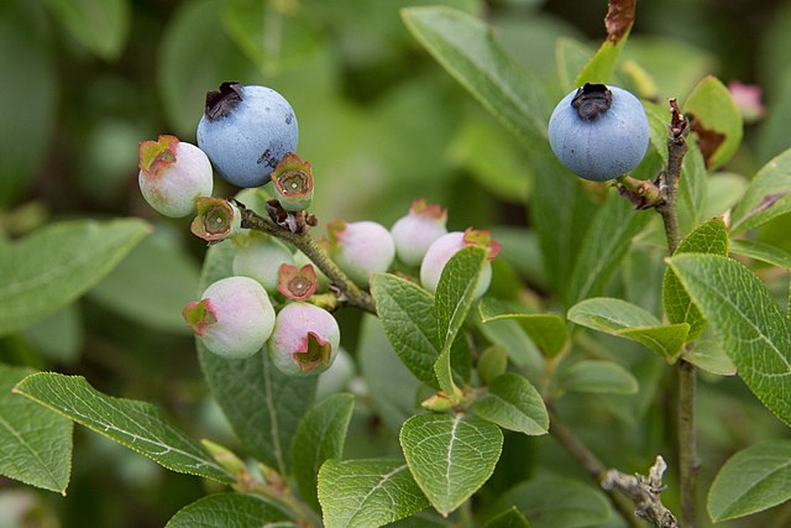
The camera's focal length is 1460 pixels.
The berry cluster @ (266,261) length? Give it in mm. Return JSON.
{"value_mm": 33}
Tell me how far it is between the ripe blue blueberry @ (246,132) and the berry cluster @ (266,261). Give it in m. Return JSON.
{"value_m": 0.014}
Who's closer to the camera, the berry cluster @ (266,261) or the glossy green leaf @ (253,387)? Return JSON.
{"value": "berry cluster"}
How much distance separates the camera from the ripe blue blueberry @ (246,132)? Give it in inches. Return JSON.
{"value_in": 5.2}
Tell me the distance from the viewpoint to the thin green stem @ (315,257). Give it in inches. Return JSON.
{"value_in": 5.5}
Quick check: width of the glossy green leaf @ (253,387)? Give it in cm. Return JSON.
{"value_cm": 1.1}
